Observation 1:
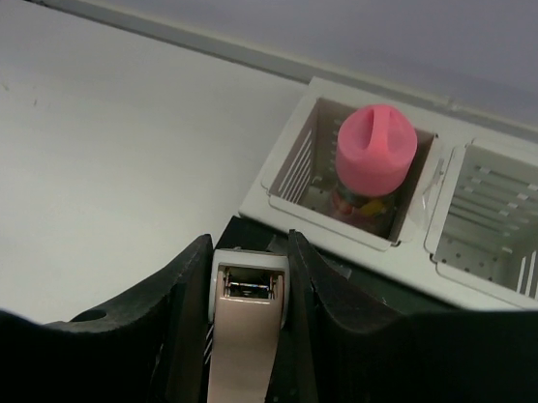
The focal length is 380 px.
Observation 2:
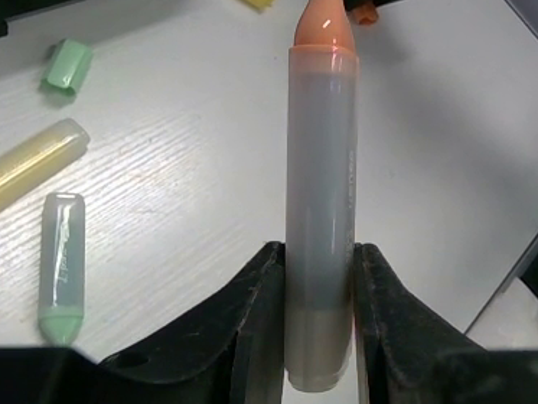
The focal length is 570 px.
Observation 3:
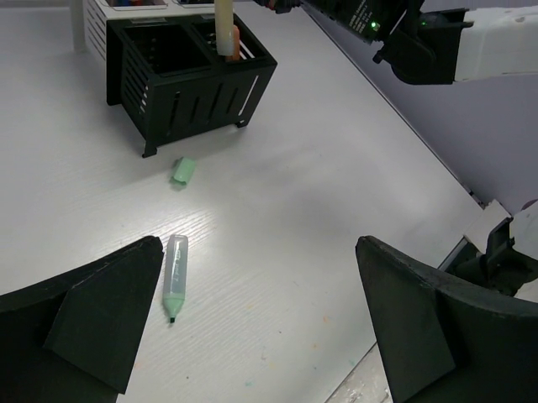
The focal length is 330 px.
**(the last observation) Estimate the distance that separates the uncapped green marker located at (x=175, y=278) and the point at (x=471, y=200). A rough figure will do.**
about 661mm

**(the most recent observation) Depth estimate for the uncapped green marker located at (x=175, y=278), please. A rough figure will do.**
about 381mm

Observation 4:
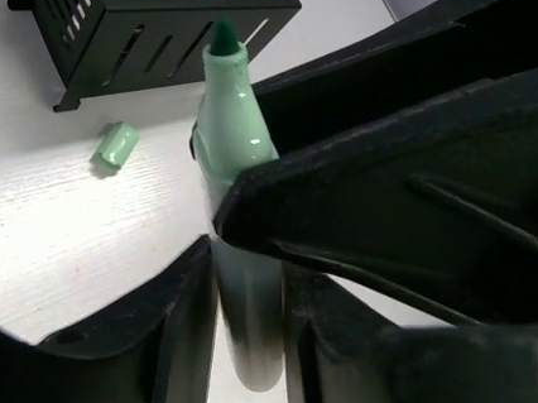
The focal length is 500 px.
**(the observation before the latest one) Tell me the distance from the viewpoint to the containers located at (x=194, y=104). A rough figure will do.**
about 415mm

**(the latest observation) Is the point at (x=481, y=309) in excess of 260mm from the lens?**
no

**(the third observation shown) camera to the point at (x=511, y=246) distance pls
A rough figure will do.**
about 452mm

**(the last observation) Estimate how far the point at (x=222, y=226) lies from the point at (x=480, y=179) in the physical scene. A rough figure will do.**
about 49mm

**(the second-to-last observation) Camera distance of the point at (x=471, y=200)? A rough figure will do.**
about 724mm

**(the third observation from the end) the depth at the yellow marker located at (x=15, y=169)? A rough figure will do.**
about 362mm

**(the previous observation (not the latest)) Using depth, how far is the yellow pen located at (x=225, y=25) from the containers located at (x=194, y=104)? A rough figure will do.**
about 103mm

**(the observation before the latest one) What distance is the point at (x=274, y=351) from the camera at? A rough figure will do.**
about 390mm

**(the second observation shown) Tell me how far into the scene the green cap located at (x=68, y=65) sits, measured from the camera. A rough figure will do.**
about 402mm

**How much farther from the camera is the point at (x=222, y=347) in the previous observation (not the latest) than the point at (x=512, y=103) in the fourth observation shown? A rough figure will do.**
283mm

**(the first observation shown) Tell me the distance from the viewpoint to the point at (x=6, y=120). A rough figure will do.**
about 420mm

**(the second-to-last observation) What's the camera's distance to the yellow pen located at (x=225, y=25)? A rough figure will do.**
about 404mm

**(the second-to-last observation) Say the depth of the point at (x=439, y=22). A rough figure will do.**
about 330mm

